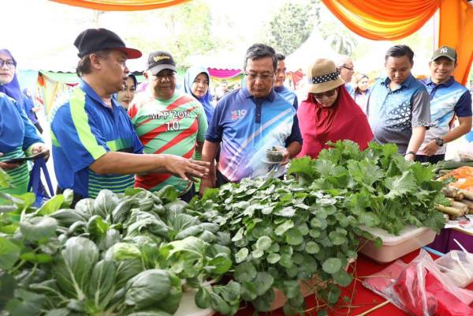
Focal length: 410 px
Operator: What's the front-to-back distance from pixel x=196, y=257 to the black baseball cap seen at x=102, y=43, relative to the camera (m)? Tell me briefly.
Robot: 0.69 meters more distance.
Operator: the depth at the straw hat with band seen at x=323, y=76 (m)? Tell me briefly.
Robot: Depth: 2.28 meters.
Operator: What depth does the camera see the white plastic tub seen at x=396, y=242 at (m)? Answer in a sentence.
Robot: That's 1.44 meters.
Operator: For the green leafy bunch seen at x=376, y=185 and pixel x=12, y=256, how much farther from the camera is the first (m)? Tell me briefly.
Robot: Roughly 0.65 meters farther from the camera.
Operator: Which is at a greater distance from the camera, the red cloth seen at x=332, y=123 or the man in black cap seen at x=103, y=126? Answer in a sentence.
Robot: The red cloth, it's more distant.
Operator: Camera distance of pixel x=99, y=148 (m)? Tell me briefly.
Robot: Roughly 1.73 meters from the viewpoint.
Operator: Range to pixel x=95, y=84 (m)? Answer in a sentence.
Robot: The camera is 1.86 meters from pixel x=95, y=84.
